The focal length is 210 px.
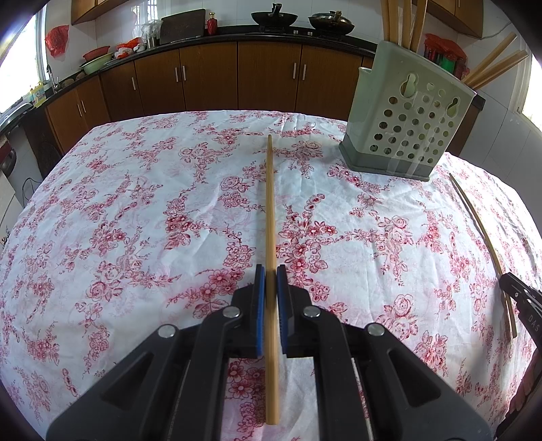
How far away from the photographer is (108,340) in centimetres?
8.7

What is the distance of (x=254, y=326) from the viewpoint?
70 mm

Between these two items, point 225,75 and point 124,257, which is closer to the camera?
point 124,257

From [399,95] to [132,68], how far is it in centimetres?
161.1

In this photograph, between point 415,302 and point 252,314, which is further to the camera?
point 415,302

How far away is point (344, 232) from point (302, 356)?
0.107m

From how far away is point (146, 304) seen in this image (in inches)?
4.26

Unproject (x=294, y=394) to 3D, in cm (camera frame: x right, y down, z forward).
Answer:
(1.3, 9.2, 8.2)

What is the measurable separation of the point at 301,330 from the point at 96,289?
0.144 metres

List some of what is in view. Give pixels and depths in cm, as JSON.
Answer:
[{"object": "chopstick", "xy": [270, 210], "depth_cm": 15.7}, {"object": "table", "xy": [135, 203], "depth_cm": 16.0}, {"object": "utensil holder", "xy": [410, 118], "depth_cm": 15.0}]

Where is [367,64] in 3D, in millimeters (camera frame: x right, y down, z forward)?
(587, -939, 884)

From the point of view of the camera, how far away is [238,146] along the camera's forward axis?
22.0 centimetres

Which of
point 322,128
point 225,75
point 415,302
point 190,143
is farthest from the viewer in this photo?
point 225,75

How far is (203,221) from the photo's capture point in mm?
152

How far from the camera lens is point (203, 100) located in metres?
1.158

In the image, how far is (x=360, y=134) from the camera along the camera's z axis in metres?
0.180

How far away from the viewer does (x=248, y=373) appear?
9.0 cm

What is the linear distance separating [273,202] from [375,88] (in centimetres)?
13.7
